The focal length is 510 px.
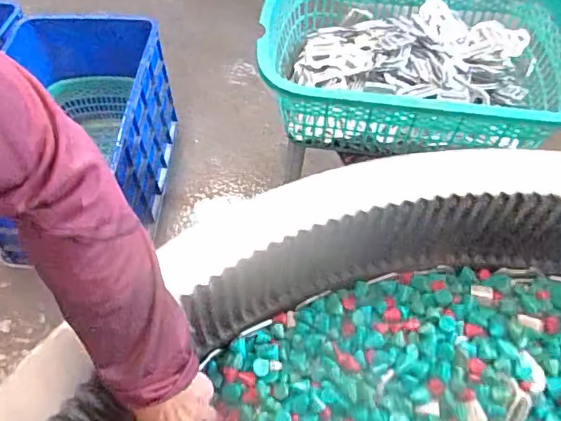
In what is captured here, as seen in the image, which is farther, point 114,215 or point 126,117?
point 126,117

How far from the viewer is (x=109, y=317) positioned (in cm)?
35.9

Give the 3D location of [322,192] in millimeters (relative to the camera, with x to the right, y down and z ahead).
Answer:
(42, -18, 527)

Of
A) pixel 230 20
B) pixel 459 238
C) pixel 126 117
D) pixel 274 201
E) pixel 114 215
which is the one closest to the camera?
pixel 114 215

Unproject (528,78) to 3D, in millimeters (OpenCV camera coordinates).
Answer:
(376, -202, 801)

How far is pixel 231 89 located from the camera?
1.82m

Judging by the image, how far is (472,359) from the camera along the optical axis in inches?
22.28

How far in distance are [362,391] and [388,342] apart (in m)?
0.06

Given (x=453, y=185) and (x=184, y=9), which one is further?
(x=184, y=9)

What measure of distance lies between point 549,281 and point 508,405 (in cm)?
16.3

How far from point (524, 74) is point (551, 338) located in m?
0.42

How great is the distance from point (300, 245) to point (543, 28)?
0.57 metres

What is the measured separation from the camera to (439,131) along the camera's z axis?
71.8cm

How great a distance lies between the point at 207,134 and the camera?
173.4 cm

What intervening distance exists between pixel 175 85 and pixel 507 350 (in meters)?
1.70

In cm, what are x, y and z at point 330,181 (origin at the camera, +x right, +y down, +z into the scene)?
(5.1, -3.1, 53.6)

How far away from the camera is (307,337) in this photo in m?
0.58

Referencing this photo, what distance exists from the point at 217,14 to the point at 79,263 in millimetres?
1997

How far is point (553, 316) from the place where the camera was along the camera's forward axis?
0.59m

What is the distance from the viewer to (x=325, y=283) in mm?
606

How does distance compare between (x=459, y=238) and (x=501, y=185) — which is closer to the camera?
(x=501, y=185)

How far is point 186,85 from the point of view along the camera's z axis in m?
1.99

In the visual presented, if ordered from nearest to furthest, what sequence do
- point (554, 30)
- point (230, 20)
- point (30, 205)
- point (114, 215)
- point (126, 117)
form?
point (30, 205), point (114, 215), point (554, 30), point (126, 117), point (230, 20)
